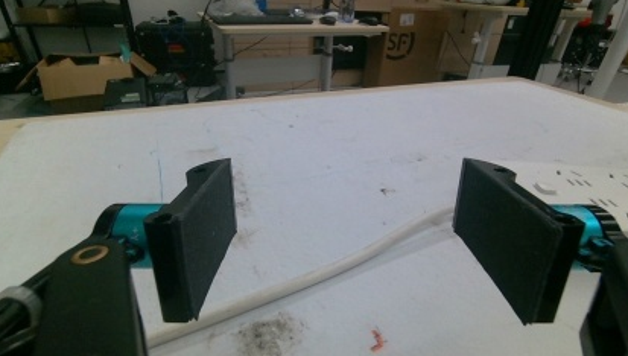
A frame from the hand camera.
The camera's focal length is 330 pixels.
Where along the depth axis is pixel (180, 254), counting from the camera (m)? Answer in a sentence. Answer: From the viewpoint of this photo, pixel (180, 254) is 0.070 meters away.
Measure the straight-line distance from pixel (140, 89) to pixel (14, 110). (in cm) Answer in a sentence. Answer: As the crow flies, pixel (140, 89) to pixel (14, 110) is 123.8 centimeters.
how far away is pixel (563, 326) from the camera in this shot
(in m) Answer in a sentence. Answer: From the viewpoint of this photo, pixel (563, 326) is 0.175 meters away.
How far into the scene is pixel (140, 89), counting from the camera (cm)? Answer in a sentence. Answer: In camera coordinates, pixel (140, 89) has a depth of 150.0 centimeters.
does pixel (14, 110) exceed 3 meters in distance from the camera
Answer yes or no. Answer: no
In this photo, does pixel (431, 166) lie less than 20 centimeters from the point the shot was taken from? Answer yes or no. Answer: no
